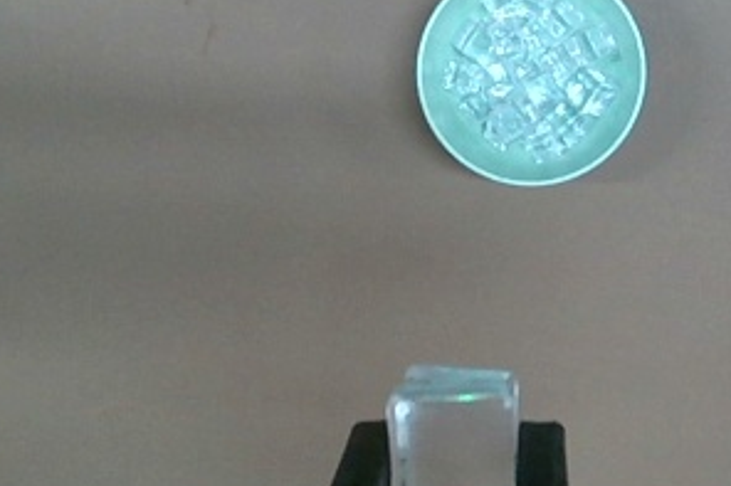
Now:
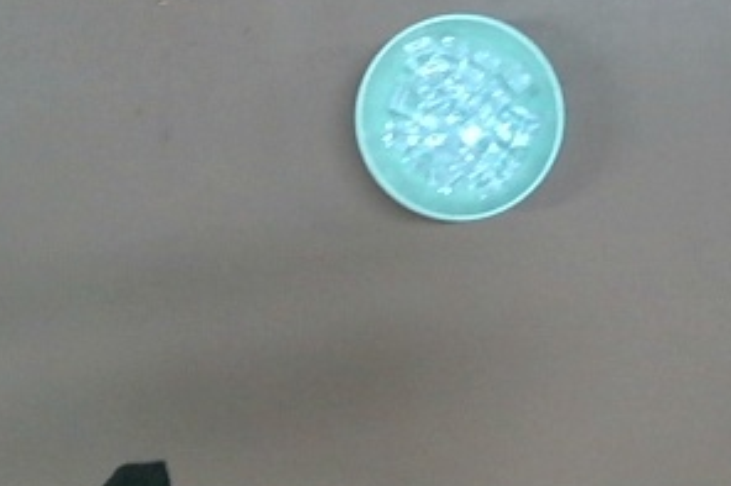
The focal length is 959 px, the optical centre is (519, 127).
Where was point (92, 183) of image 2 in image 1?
[127, 68]
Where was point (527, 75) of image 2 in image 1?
[611, 37]
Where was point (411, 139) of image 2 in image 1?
[473, 85]
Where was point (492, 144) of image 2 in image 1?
[560, 106]
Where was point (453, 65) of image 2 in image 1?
[533, 13]
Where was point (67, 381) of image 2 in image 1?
[72, 268]
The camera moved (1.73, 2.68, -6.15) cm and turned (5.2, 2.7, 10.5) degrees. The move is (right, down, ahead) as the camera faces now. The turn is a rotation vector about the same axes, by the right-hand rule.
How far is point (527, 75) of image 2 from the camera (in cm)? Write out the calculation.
Same point in image 1: (611, 37)
Lens distortion: small
Corrected for the turn = (611, 37) rotated by (-5.2, -2.7, -10.5) degrees = (556, 113)
Shift in y = 113 − 75 = 38 px
Pixels from centre = 113 − 127 = -14 px
Depth = (focal length × move down − pixels from centre × move ahead) ÷ shift = (959 × 2.68 − (-14) × (-6.15)) ÷ 38 = (2570.12 − 86.1) ÷ 38 = 2484.02 ÷ 38 = 65.4 cm
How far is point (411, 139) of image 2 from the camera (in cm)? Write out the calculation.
Same point in image 1: (473, 85)
Lens distortion: small
Corrected for the turn = (473, 85) rotated by (-5.2, -2.7, -10.5) degrees = (429, 185)
Shift in y = 185 − 139 = 46 px
Pixels from centre = 185 − 127 = 58 px
Depth = (focal length × move down − pixels from centre × move ahead) ÷ shift = (959 × 2.68 − 58 × (-6.15)) ÷ 46 = (2570.12 − (-356.7)) ÷ 46 = 2926.82 ÷ 46 = 63.6 cm
